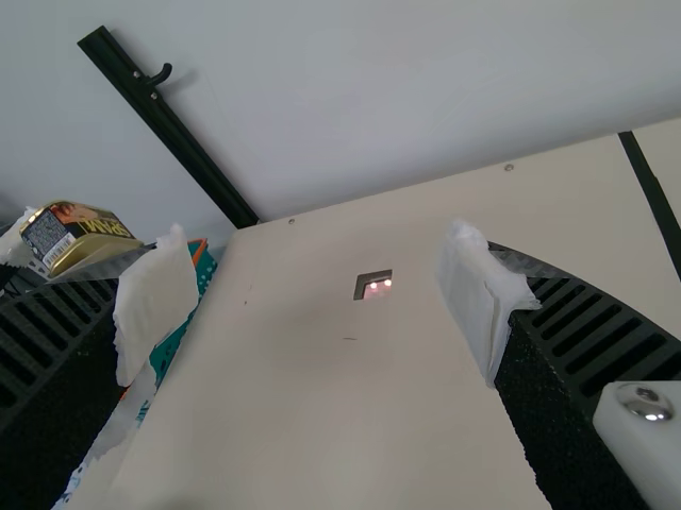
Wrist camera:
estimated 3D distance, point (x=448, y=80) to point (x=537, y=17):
14.8 cm.
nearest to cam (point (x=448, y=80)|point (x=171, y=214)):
Point (x=448, y=80).
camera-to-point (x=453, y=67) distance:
66.0 cm.
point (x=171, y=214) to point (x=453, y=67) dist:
75.0 cm.
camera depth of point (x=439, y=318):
56.8 cm.
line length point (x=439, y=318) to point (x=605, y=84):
44.6 cm.
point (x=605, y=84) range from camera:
63.3 cm.
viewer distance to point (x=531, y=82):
65.3 cm.
